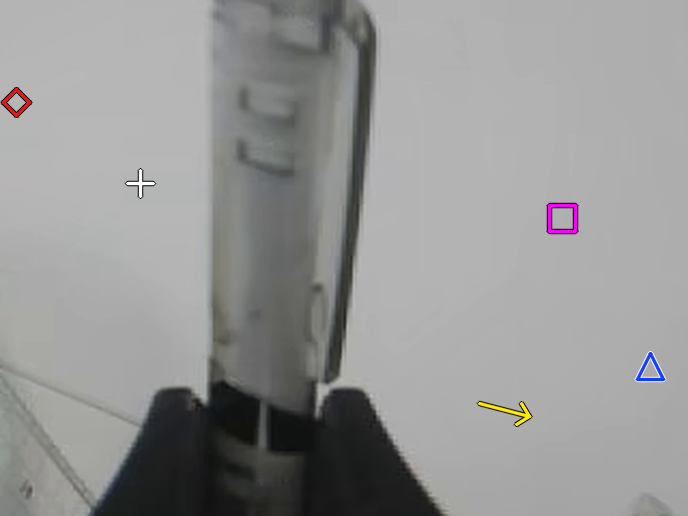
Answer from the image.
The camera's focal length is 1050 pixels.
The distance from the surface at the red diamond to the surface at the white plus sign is 9.1 centimetres.
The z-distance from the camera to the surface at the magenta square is 43.8 centimetres.
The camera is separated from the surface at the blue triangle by 37.4 centimetres.
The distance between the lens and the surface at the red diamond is 47.8 centimetres.
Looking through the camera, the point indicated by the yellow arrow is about 35.2 centimetres away.
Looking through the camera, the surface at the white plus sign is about 43.5 centimetres away.
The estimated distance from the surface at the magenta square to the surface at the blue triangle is 8.4 centimetres.
